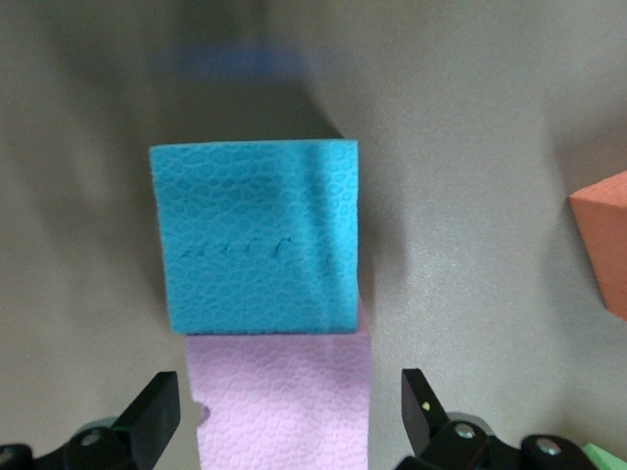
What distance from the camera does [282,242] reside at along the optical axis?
118 mm

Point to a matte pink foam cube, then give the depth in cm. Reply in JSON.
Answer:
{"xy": [284, 397], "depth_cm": 12.8}

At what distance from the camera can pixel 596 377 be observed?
186 millimetres

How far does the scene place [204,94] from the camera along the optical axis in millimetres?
159

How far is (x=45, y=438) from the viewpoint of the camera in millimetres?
201

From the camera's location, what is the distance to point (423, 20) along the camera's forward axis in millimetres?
149

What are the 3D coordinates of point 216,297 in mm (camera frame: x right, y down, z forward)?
(-32, 20, 122)

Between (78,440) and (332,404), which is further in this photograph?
(332,404)

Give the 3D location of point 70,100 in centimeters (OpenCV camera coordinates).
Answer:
(-10.5, -5.8, 16.1)

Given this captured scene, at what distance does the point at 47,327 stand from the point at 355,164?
175mm

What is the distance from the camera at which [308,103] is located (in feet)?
0.52

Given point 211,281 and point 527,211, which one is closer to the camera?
point 211,281

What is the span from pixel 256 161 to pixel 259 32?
0.235 ft

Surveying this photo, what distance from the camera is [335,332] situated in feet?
0.41

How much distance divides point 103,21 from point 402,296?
0.17 m

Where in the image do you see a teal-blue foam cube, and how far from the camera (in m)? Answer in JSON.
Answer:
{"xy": [258, 235], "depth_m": 0.118}

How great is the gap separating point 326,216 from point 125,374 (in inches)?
5.75

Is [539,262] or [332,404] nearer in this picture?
[332,404]

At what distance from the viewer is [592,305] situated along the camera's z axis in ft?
0.58
